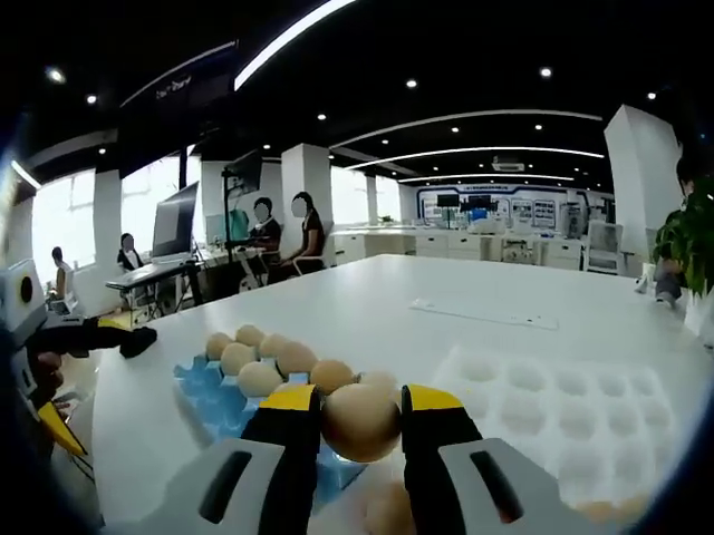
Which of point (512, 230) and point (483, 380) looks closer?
point (483, 380)

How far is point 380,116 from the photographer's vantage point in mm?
3395

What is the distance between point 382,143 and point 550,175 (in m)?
4.681

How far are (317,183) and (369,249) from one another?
2.187 meters

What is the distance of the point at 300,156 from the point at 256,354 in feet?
15.546

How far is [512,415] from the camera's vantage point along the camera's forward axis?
0.440ft

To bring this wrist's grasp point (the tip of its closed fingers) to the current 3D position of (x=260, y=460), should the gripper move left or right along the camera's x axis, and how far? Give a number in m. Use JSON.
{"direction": "left", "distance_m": 0.040}

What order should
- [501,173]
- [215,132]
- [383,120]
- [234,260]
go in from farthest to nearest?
[501,173], [383,120], [234,260], [215,132]

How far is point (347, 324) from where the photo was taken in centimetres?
41.6

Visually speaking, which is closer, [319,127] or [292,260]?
[292,260]

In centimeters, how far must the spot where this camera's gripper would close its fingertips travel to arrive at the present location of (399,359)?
18.1

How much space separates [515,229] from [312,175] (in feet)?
12.565

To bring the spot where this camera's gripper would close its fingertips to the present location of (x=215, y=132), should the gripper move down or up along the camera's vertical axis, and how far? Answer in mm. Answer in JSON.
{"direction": "up", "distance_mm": 510}

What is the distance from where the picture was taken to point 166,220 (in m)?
0.634

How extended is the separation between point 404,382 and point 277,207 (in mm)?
5641

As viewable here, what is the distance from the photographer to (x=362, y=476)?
105mm

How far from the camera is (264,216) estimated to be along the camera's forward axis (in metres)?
2.731

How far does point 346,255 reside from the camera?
3702mm

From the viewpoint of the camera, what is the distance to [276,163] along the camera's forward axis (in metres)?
4.994

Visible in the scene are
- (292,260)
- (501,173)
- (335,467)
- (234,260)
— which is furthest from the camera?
(501,173)

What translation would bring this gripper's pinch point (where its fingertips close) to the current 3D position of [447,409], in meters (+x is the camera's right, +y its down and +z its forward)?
(0.022, -0.005, -0.053)

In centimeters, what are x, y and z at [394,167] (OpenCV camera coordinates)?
(91.4, -300.1, 594.7)

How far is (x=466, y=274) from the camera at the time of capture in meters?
0.717

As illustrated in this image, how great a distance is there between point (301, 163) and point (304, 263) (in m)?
2.858

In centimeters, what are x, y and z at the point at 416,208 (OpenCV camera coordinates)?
(156.3, -191.2, 632.2)

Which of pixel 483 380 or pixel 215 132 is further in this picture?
pixel 215 132

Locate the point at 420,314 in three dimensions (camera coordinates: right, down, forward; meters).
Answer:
(0.112, 0.072, 0.436)
